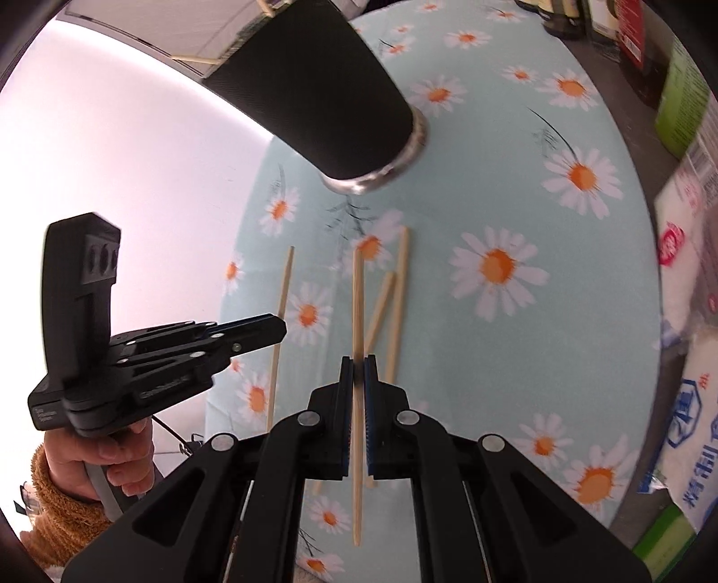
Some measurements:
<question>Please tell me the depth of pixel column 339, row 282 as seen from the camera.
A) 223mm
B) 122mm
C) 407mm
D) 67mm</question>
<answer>A</answer>
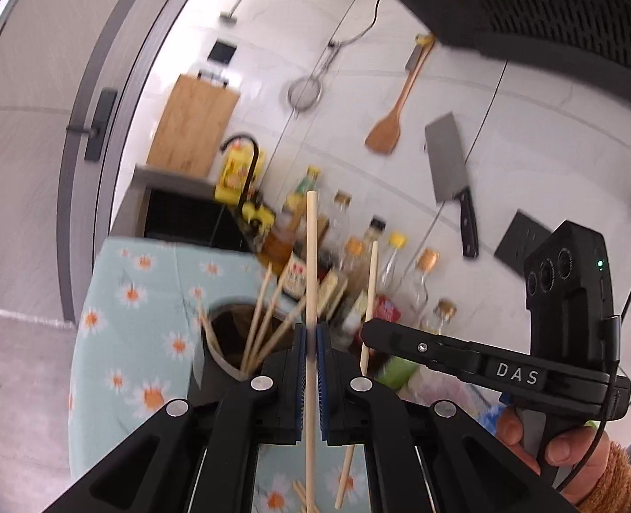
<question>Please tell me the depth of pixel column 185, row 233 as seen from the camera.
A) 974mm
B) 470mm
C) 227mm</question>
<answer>A</answer>
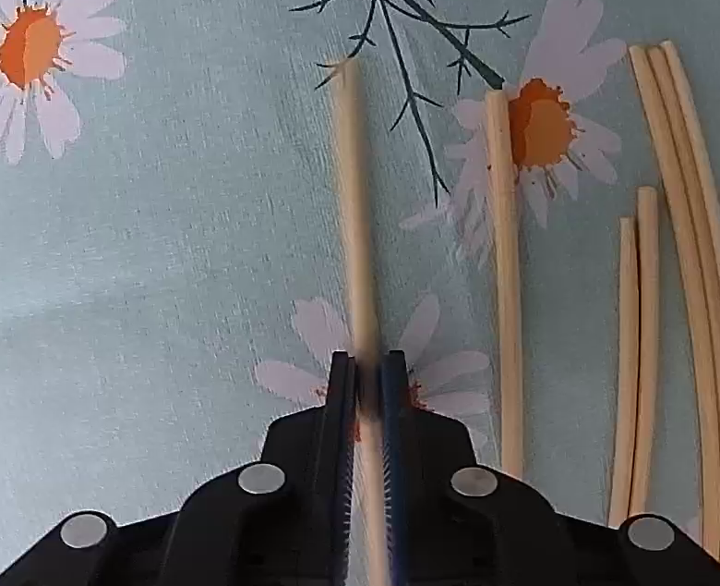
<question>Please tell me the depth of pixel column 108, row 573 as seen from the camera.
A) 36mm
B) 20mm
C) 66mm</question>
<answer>C</answer>
